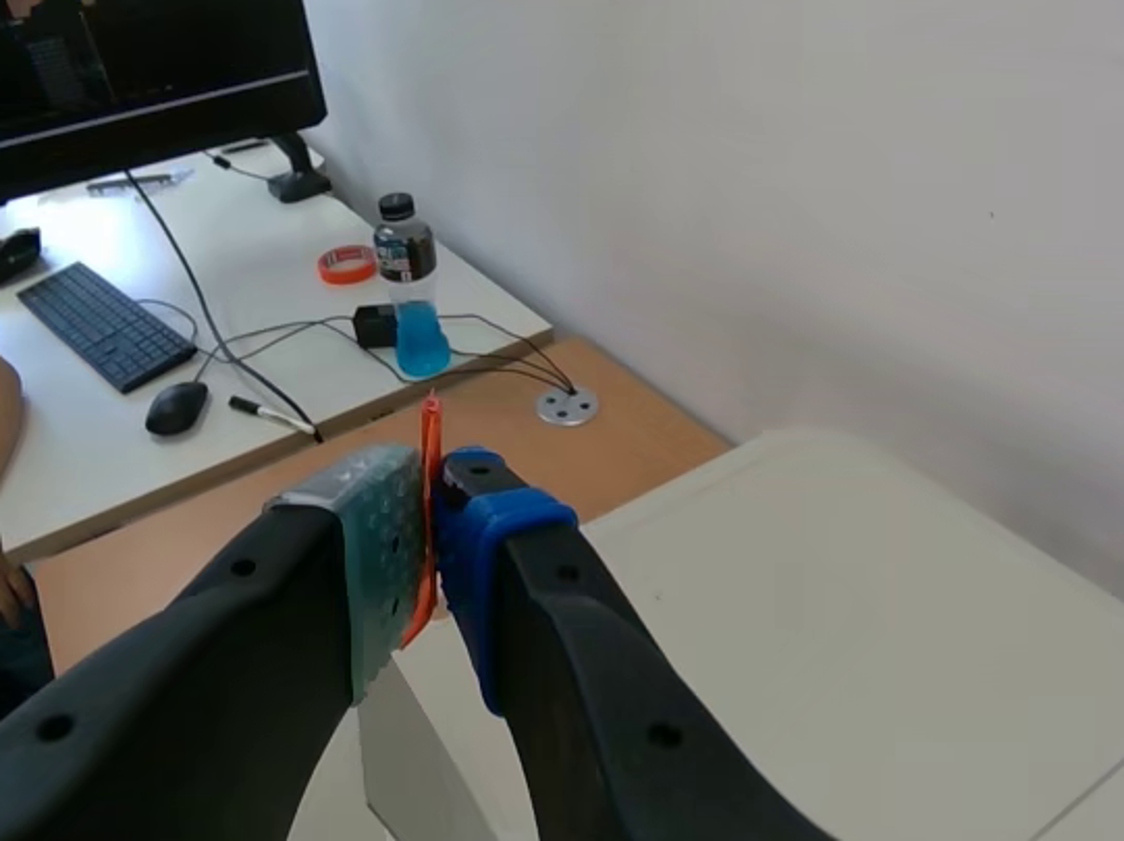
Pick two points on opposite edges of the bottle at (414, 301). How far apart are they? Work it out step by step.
True span ≈ 23.0 cm
Opposite edges: (396, 193), (427, 377)
Span in the image = √((427 − 396)² + (377 − 193)²) = 187 px
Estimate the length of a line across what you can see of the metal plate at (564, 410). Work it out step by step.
True span ≈ 7.2 cm
Opposite edges: (537, 408), (597, 408)
Span in the image = 597 − 537 = 60 px
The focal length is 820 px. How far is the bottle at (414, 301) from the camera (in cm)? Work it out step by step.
Distance from the camera = focal length × true span / span in the image = 820 × 23.0 / 187 = 100.9 cm
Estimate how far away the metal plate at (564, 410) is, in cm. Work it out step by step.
Distance from the camera = focal length × true span / span in the image = 820 × 7.2 / 60 = 98.4 cm
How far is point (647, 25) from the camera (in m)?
0.757
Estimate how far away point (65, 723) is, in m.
0.065
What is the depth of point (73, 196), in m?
1.590
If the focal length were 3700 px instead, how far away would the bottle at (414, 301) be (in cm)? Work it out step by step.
Distance from the camera = focal length × true span / span in the image = 3700 × 23.0 / 187 = 455.1 cm
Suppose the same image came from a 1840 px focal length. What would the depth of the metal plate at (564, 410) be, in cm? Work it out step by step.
Distance from the camera = focal length × true span / span in the image = 1840 × 7.2 / 60 = 220.8 cm
